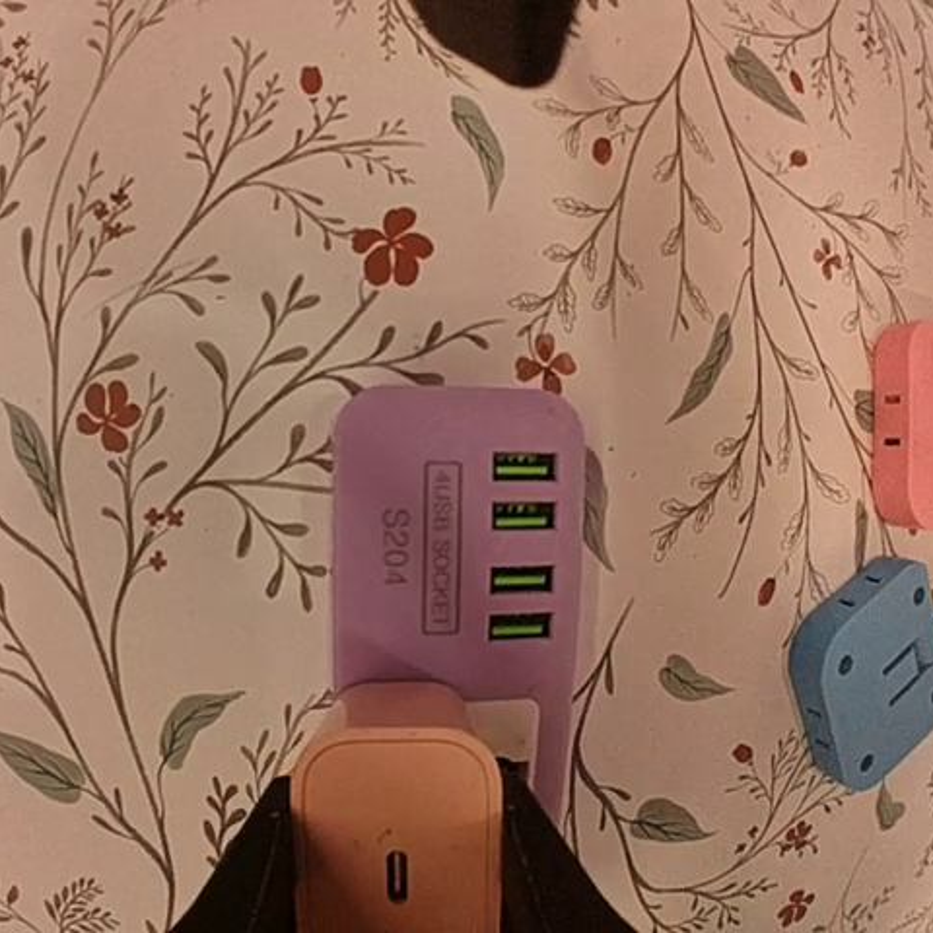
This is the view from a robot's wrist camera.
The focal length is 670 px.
Prompt: Moving straight at a fixed speed, which of the purple power strip seen at column 448, row 527 or the peach plug seen at column 403, row 768 would take the camera more seconds to touch?
Response: The purple power strip.

Prompt: A scan reads the image's pixels row by row starting from the top. Which does it reach first, the peach plug seen at column 403, row 768 or the purple power strip seen at column 448, row 527?
Response: The purple power strip.

